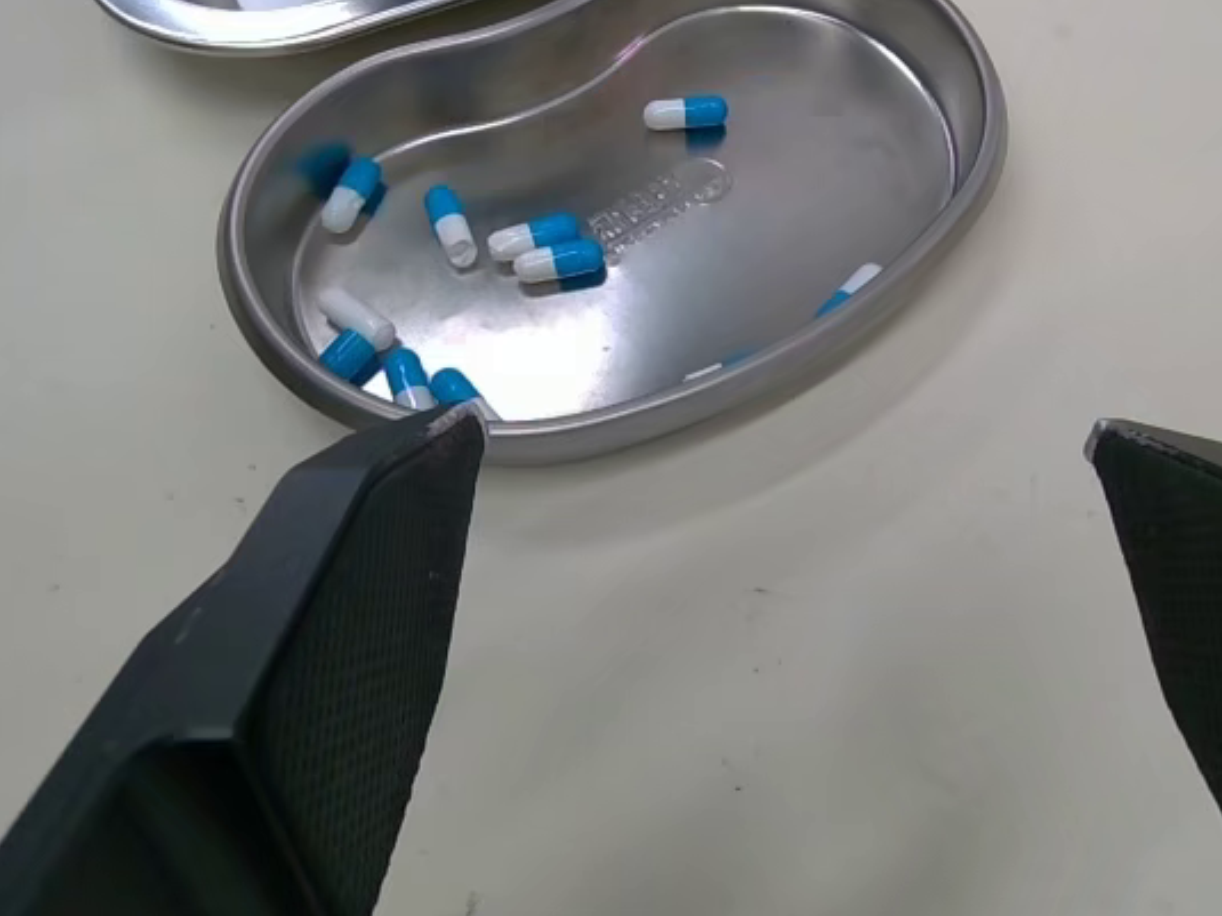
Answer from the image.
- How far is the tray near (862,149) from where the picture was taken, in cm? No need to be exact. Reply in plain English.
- Relative to the camera, the tray near (862,149) sits at a depth of 23cm.
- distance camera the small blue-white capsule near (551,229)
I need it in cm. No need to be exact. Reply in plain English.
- The camera sees the small blue-white capsule near (551,229) at a depth of 20cm.
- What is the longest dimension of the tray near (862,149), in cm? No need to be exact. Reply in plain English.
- The longest measurement of the tray near (862,149) is around 17cm.
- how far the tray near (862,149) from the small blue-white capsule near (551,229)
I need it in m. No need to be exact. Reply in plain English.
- The vector from the tray near (862,149) to the small blue-white capsule near (551,229) has a length of 0.08m.
